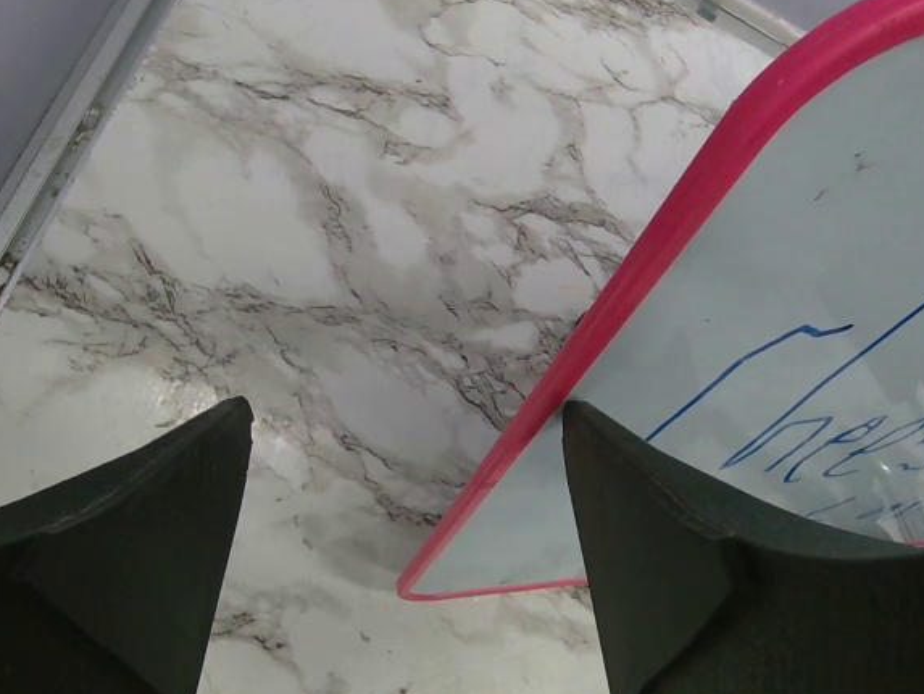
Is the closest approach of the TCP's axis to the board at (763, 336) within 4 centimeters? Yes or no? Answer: no
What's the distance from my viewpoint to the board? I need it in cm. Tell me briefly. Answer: Approximately 13.4 centimeters.
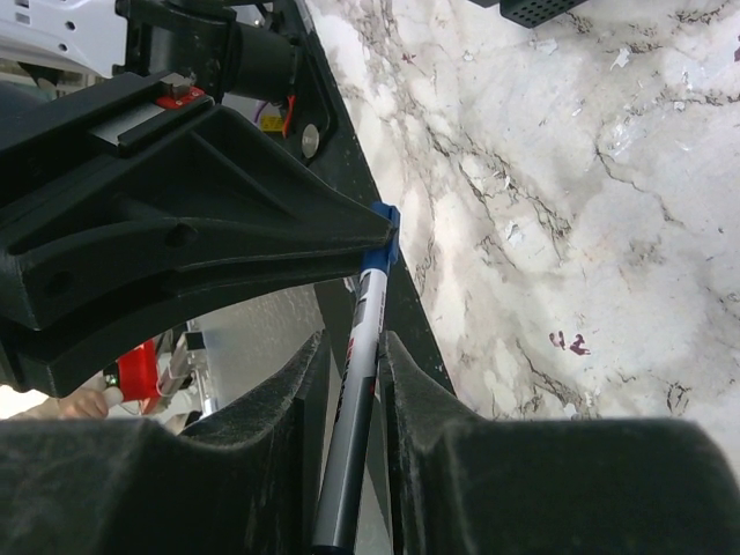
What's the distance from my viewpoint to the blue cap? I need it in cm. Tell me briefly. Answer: Approximately 17.1 centimeters.
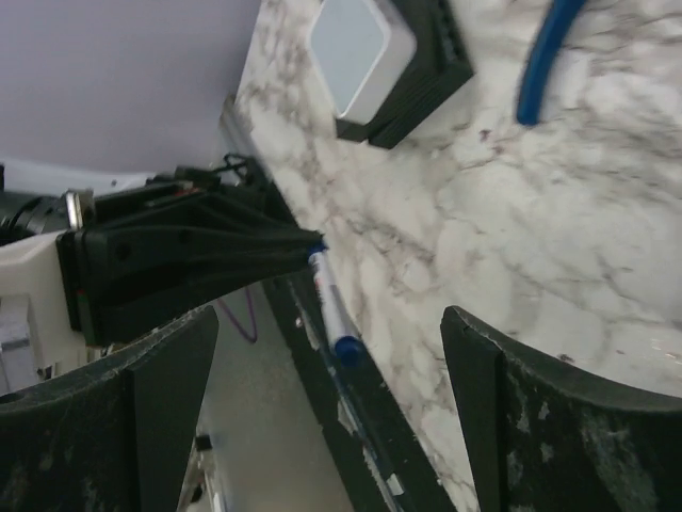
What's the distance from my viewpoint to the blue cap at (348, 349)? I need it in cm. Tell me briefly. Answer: Approximately 16.2 centimeters.
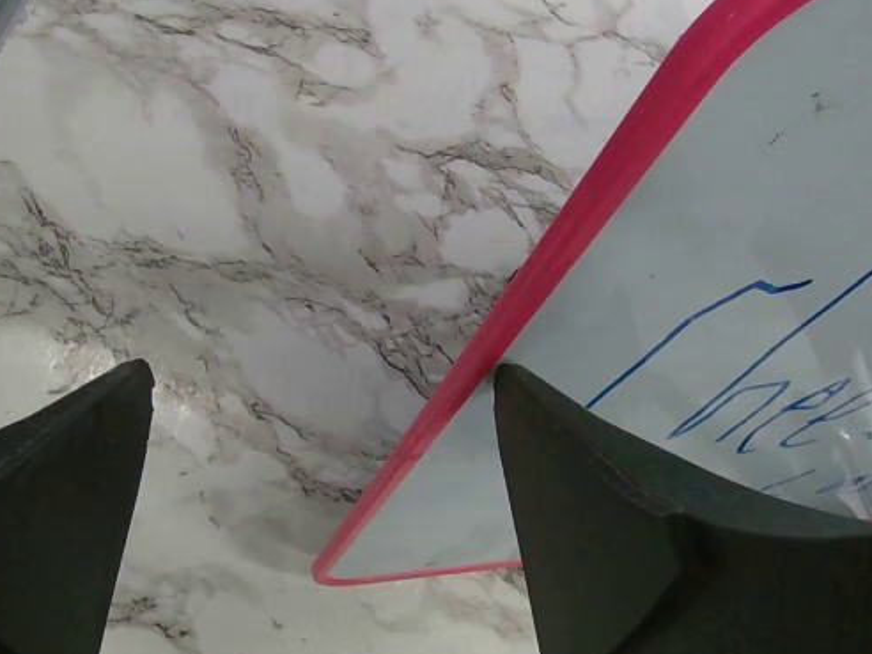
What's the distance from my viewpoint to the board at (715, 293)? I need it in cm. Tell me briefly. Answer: Approximately 13.5 centimeters.
